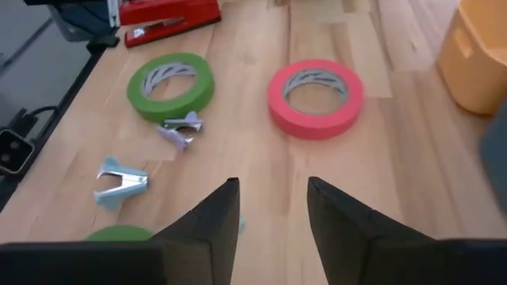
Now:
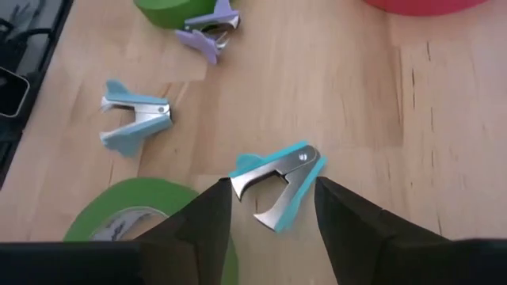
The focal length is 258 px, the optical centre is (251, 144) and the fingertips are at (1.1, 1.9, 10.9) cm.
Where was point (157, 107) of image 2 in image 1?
[138, 177]
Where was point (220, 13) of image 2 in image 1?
[189, 119]
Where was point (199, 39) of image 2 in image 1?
[173, 136]
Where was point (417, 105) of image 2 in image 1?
[298, 191]
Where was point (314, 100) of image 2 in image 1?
[242, 182]
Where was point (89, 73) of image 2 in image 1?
[85, 145]
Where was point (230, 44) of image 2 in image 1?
[194, 141]
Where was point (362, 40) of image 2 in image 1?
[273, 148]
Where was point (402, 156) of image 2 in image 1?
[287, 221]
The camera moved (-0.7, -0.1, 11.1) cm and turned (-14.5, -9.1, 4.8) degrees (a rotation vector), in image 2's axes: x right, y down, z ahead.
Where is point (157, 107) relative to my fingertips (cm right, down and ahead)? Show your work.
Match in image 1: (138, 177)
Lens distortion: small
Corrected for the turn = (138, 177) rotated by (14.5, 9.1, -4.8) degrees = (185, 118)
Parallax in x = 185 - 157 = 28 px
Pixels from centre = 185 - 251 = -66 px
Depth = (focal length * move right - pixels from centre * move ahead) / parallax = (258 * (-0.7) - (-66) * 11.1) / 28 = (-180.6 - (-732.6)) / 28 = 552 / 28 = 19.7 cm
Right of the camera = (x - centre x) * depth / focal length = (157 - 251) * 19.7 / 258 = -7.2 cm
Down from the camera = (y - centre y) * depth / focal length = (107 - 144) * 19.7 / 258 = -2.8 cm
Offset = (right, down, depth) - fingertips = (-7.2, -2.8, 19.7) - (1.1, 1.9, 10.9) = (-8.3, -4.7, 8.8) cm
Between the fingers? no
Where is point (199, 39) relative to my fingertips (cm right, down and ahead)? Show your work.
Match in image 1: (173, 136)
Lens distortion: small
Corrected for the turn = (173, 136) rotated by (14.5, 9.1, -4.8) degrees = (211, 75)
Parallax in y = 75 - 39 = 36 px
Pixels from centre = 75 - 144 = -69 px
Depth = (focal length * move down - pixels from centre * move ahead) / parallax = (258 * (-0.1) - (-69) * 11.1) / 36 = (-25.8 - (-765.9)) / 36 = 740.1 / 36 = 20.6 cm
Right of the camera = (x - centre x) * depth / focal length = (199 - 251) * 20.6 / 258 = -4.2 cm
Down from the camera = (y - centre y) * depth / focal length = (39 - 144) * 20.6 / 258 = -8.4 cm
Offset = (right, down, depth) - fingertips = (-4.2, -8.4, 20.6) - (1.1, 1.9, 10.9) = (-5.3, -10.3, 9.7) cm
Between the fingers? no
